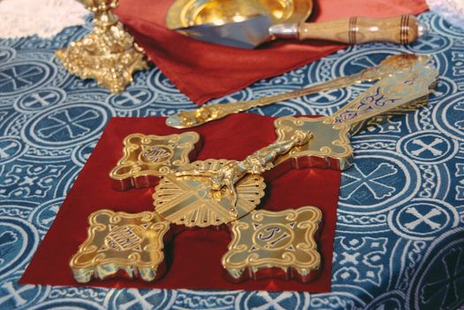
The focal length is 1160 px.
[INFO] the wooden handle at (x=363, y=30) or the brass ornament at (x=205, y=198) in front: the brass ornament
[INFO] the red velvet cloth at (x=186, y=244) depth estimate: 75 cm
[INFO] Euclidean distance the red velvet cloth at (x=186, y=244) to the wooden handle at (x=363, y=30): 29 cm
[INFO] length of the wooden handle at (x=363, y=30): 10 cm
